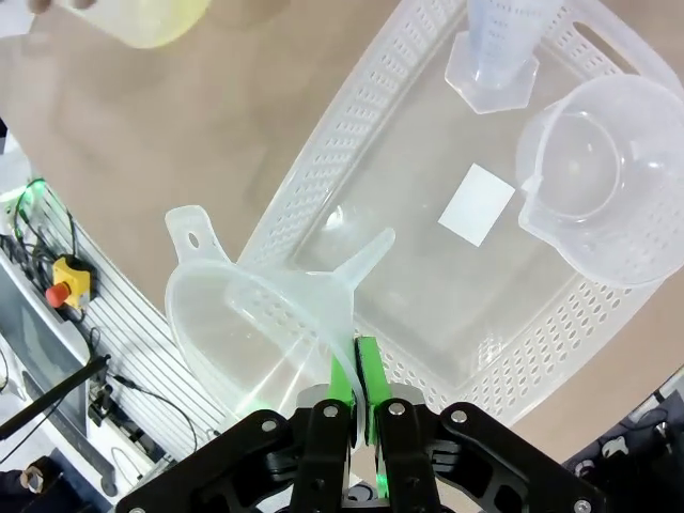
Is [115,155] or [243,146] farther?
[115,155]

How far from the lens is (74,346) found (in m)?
0.674

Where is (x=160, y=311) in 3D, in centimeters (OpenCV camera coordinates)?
(-20.8, 5.5, 40.5)

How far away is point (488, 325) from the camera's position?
29.3 cm

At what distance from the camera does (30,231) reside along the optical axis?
0.652 meters

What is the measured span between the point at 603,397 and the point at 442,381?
0.152 m

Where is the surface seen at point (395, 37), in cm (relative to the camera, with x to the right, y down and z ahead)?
(2.9, -12.4, 18.7)

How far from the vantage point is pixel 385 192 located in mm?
287

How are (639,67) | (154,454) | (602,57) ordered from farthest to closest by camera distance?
(154,454) > (602,57) > (639,67)

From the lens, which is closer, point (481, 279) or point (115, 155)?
point (481, 279)

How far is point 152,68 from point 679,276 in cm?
50.8

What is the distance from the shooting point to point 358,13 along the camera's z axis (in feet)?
0.819

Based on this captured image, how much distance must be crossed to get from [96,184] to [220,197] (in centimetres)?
18.8

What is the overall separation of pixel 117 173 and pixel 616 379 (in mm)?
536

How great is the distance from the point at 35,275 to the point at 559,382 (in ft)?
3.270

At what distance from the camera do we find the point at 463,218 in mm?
275

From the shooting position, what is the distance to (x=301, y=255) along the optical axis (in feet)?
1.070

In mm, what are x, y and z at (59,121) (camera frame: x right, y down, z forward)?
(-367, -183, 380)

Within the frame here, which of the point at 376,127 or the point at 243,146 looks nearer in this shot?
the point at 376,127

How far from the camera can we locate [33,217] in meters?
0.656

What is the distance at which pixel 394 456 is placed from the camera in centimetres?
8.2

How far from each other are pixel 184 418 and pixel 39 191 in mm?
569

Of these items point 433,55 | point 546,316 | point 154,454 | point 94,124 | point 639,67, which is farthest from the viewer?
point 154,454
